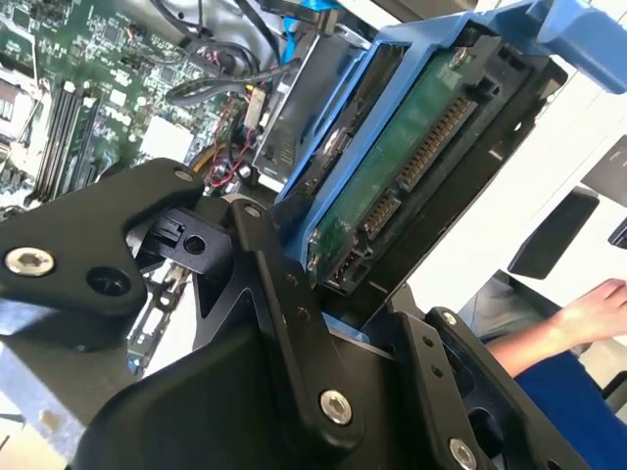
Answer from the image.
The camera is separated from pixel column 497, row 376 by 99 millimetres.
Seen from the camera, pixel column 411, row 88 lies at a depth of 112 millimetres.
Between pixel column 609, row 351 and pixel column 73, row 298, the one that comes first in depth is pixel column 73, row 298.
Looking through the camera, pixel column 322, row 339 is about 75 millimetres away.
The camera's distance to pixel column 577, row 317 is greater than its distance to pixel column 481, row 252 by 168 millimetres.
